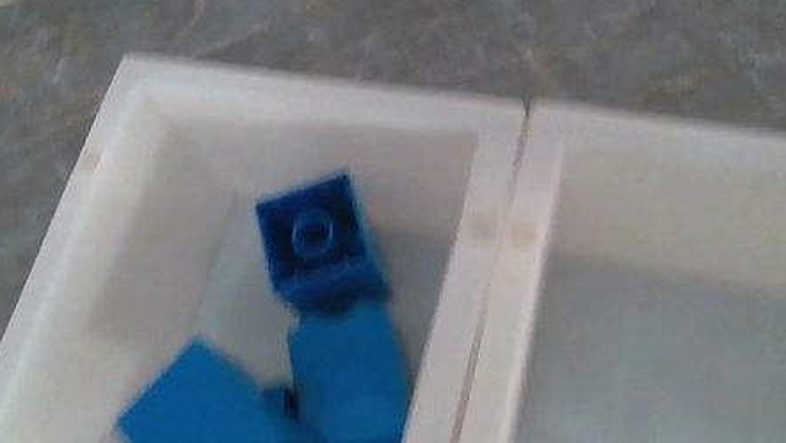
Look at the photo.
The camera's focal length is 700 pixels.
### Tell me the distance between the camera and the blue lego at (203, 426).
Approximately 0.175 m.

### The small blue plastic brick at (320, 253): how wide?
Approximately 0.032 m.

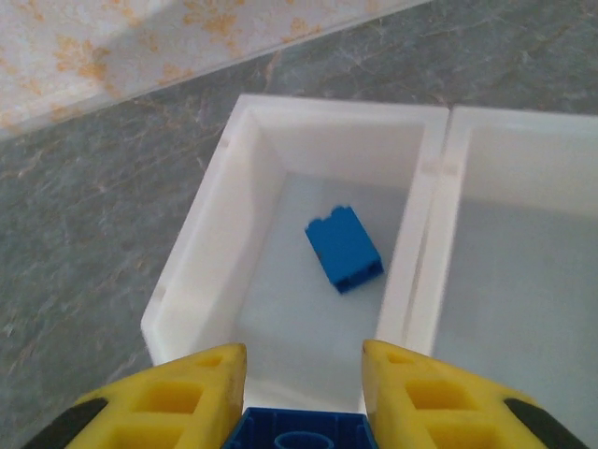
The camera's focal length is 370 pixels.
### Tell me the distance between the camera and the blue lego at (285, 426).
Approximately 0.077 m.

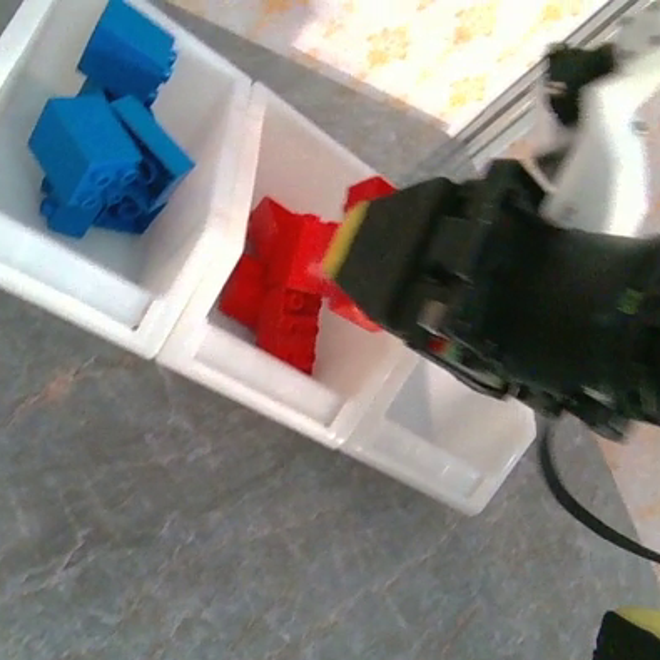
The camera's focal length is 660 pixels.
### Tell me the distance between the camera and the small blue plastic brick at (86, 151).
Approximately 0.298 m.

